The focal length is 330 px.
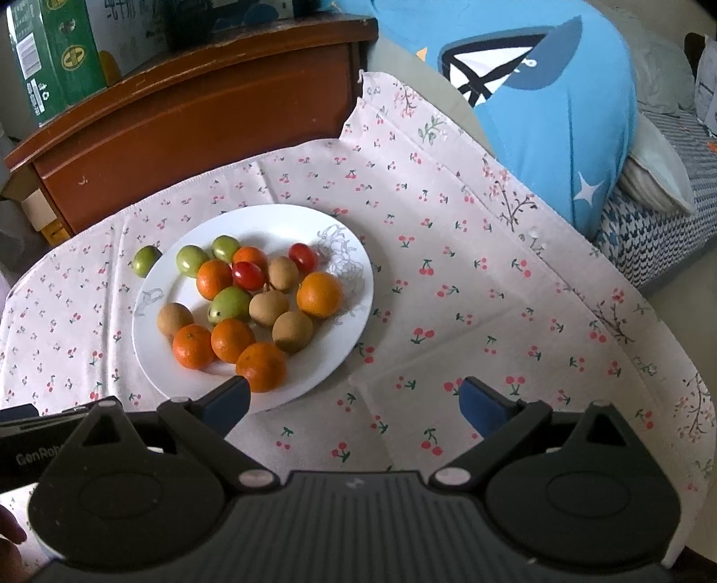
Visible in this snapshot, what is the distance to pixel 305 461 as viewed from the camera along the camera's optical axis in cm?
18.4

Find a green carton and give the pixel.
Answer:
(54, 58)

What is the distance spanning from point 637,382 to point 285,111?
1.487 feet

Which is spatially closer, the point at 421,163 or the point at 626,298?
the point at 626,298

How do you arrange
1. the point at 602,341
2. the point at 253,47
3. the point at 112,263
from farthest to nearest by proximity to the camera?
the point at 112,263, the point at 253,47, the point at 602,341

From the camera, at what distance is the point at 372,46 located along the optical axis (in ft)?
1.046

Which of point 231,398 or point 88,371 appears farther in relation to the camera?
point 88,371

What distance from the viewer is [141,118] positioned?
0.927 feet

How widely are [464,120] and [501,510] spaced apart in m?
0.268

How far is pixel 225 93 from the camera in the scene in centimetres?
30.8

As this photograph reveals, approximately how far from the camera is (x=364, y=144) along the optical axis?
0.381m

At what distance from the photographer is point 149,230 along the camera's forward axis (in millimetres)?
326

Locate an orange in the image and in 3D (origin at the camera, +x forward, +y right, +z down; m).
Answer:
[261,367], at (0.188, -0.055, 0.038)

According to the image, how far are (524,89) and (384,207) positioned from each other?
184mm

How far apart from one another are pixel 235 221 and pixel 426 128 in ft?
0.665

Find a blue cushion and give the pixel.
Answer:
[547, 99]

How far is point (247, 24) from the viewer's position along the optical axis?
0.384 m

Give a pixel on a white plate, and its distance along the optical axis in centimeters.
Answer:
[350,287], 25.0 centimeters

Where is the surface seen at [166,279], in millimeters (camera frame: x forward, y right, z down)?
(266, -170, -20)

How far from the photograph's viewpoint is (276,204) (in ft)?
1.009

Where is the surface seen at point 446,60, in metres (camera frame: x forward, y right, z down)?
(0.216, 0.076, -0.199)
